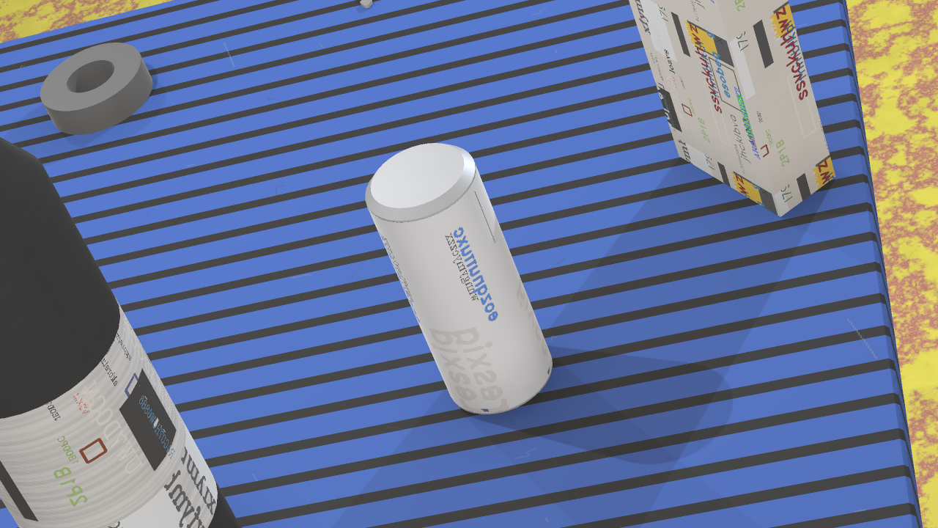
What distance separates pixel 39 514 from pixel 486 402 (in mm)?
221

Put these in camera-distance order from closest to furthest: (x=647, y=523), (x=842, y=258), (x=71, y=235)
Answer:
(x=71, y=235), (x=647, y=523), (x=842, y=258)

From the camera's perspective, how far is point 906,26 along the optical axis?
2.480 meters

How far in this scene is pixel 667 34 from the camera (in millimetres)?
1145

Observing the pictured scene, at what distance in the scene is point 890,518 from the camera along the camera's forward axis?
3.259ft

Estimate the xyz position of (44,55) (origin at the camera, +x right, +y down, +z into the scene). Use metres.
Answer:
(-0.277, -0.136, 1.508)

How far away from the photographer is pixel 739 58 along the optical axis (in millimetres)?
1101

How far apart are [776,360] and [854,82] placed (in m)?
0.210

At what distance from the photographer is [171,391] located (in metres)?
1.209

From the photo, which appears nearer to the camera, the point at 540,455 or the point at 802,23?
the point at 540,455

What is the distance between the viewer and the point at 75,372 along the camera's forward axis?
3.207 ft

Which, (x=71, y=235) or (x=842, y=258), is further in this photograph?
(x=842, y=258)

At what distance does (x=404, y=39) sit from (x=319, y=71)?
0.054 metres

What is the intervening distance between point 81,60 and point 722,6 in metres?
0.517

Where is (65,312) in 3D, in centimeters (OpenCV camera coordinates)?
(-16.8, 2.0, 96.5)

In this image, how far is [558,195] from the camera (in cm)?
123.2

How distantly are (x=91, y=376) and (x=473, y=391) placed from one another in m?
0.204

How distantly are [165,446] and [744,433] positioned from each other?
0.263 m

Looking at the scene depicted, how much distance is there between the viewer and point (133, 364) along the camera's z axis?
1.009 meters

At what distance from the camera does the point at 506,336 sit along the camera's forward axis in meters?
1.088

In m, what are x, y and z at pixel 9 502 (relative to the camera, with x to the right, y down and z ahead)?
(-0.204, 0.106, 1.027)

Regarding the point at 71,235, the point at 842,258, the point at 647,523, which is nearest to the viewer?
the point at 71,235
